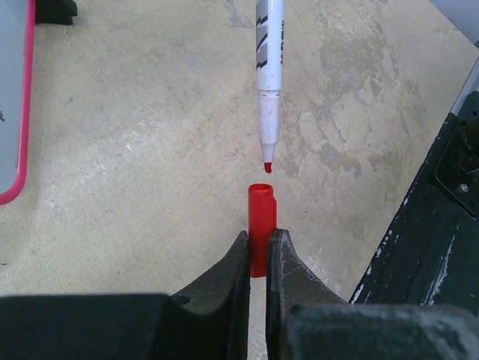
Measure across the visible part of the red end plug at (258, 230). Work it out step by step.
Physical size: about 1.0 cm
Edges: (248, 230), (272, 230)
Size in pixels = 272 - 248 = 24 px
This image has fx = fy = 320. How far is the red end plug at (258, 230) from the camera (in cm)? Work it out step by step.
Distance from the camera = focal length * physical size / size in pixels = 320 * 1.0 / 24 = 13.3 cm
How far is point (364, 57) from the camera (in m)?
0.391
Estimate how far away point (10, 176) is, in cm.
17.4
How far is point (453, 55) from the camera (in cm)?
48.3
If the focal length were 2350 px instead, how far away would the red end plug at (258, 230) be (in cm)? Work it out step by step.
Distance from the camera = focal length * physical size / size in pixels = 2350 * 1.0 / 24 = 97.9 cm
